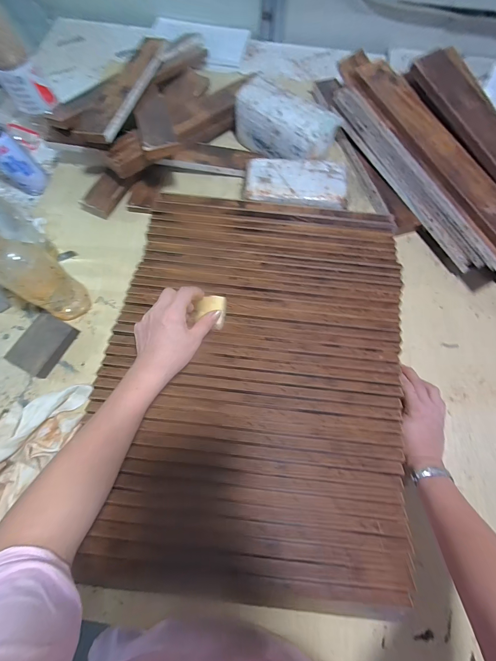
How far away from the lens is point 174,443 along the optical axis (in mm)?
387

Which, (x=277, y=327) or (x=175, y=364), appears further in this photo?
(x=277, y=327)

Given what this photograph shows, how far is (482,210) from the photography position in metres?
0.448

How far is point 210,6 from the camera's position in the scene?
31.61 inches

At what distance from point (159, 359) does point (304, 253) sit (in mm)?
317

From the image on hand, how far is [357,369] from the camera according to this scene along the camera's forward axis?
1.395ft

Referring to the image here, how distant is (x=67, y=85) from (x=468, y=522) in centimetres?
125.8

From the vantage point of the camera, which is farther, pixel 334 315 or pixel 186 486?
pixel 334 315

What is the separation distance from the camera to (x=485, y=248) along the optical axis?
46.2 cm

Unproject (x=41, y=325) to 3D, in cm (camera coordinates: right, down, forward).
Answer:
(-36.1, -1.0, 46.8)

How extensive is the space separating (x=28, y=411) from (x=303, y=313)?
1.544 feet

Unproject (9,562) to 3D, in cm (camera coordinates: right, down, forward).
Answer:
(-19.7, 19.1, 22.1)

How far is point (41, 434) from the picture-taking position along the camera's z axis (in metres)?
0.426

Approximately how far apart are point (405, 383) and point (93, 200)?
0.696 metres

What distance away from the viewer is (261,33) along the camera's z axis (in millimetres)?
807

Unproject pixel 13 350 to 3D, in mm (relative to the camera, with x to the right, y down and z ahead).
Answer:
(-402, 34, 461)

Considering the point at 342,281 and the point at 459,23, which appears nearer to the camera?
the point at 342,281

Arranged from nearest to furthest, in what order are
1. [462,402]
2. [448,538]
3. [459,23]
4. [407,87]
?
1. [448,538]
2. [462,402]
3. [407,87]
4. [459,23]

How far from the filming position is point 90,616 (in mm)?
362

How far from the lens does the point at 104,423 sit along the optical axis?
30.0cm

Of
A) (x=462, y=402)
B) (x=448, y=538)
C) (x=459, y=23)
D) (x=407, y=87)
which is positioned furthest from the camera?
(x=459, y=23)

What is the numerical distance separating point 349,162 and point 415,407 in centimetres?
56.5

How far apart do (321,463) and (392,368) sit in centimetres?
18.3
